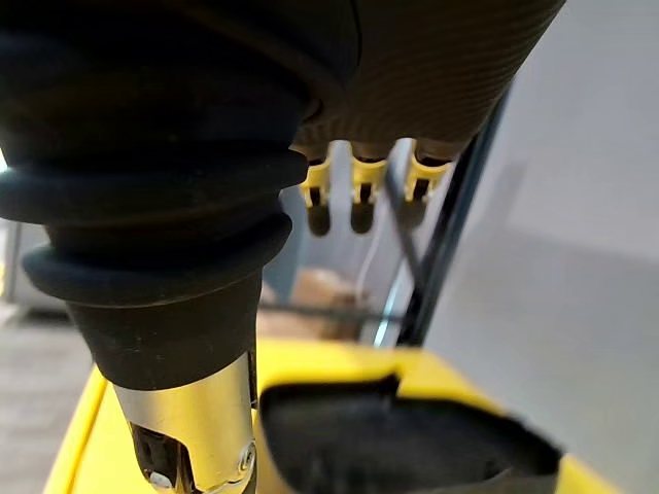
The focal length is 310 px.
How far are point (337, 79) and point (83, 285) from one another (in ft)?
0.195

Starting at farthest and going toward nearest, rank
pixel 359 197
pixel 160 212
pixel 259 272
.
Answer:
pixel 359 197 > pixel 259 272 > pixel 160 212

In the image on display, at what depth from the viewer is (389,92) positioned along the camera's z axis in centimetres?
6.8

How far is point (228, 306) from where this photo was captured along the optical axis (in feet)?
0.203

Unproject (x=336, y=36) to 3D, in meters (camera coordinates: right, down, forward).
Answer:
(0.002, -0.037, 0.052)

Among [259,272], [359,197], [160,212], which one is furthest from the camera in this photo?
[359,197]

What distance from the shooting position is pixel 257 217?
6.1 centimetres

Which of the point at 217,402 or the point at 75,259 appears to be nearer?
the point at 75,259

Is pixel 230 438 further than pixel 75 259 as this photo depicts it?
Yes

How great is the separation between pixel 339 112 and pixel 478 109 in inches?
1.25

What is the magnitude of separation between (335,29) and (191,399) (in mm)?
77

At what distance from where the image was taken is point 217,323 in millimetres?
62

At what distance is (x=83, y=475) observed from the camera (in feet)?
0.619

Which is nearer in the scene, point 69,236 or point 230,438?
point 69,236

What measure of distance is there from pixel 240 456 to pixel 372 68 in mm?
99

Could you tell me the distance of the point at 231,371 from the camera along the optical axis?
0.071 metres

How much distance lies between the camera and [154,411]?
0.221 feet

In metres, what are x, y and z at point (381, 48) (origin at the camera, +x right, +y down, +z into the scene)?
(0.011, -0.039, 0.057)

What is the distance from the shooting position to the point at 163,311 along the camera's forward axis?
5.6cm

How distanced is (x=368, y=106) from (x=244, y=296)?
2.08 inches

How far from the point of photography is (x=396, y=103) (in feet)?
0.233

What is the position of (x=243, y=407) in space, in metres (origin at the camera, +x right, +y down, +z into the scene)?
(-0.020, 0.037, 0.079)
